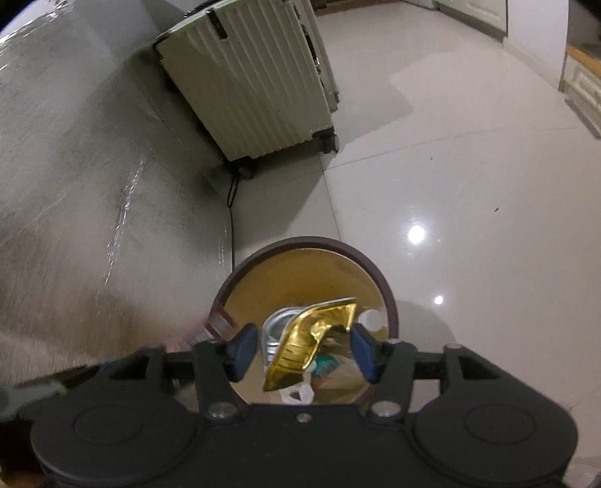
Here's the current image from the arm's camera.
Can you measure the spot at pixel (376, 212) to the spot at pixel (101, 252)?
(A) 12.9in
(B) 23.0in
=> (B)
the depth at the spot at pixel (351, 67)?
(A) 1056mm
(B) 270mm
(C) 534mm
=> (A)
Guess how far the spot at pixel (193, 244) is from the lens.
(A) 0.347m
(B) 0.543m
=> (B)
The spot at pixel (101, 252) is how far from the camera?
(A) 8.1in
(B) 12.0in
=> (B)
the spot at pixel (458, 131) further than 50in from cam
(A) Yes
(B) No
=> (B)
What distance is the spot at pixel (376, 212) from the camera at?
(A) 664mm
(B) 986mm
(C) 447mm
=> (A)
